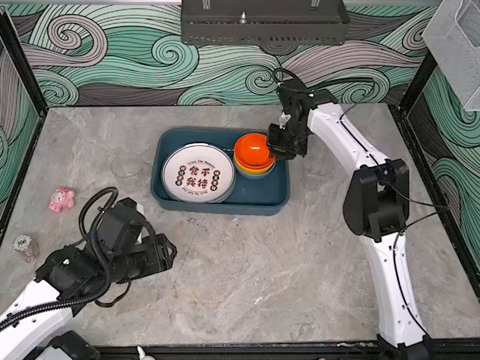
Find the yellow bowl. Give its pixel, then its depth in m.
(249, 173), 1.030 m
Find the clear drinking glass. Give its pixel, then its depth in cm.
(128, 168), 105.3 cm
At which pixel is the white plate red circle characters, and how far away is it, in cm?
(200, 173), 104.4 cm
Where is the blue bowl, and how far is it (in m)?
(243, 174), 1.030 m
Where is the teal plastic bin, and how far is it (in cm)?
(194, 168), 105.7 cm
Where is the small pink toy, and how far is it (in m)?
(63, 197), 0.985 m
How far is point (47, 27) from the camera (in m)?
1.07
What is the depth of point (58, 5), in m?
1.02
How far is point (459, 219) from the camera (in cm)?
102.8
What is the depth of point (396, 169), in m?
0.63
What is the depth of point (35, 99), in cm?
122.5
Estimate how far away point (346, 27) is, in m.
0.91
